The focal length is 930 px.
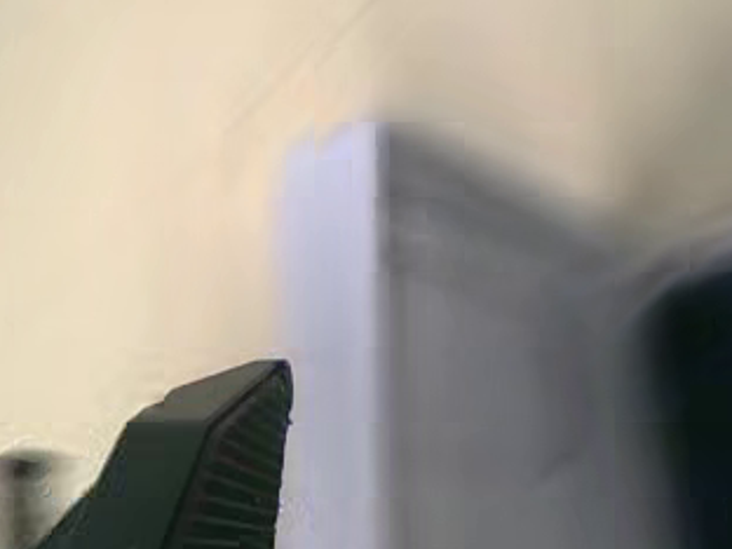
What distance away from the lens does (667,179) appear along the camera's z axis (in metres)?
0.197

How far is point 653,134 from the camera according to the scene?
0.664 ft

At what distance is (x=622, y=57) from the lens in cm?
21.4

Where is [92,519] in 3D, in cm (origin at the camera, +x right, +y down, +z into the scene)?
(-2.0, 1.8, 6.8)

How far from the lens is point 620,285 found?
0.650 ft

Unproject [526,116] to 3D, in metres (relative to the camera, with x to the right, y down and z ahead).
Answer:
(0.042, -0.041, 0.237)

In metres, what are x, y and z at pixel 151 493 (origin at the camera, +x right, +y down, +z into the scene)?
(-0.016, 0.016, 0.069)

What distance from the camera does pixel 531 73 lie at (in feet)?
0.784

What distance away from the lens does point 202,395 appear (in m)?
0.086

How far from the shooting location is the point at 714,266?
7.16 inches

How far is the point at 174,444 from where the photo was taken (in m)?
0.075

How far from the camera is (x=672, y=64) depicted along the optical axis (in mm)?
202
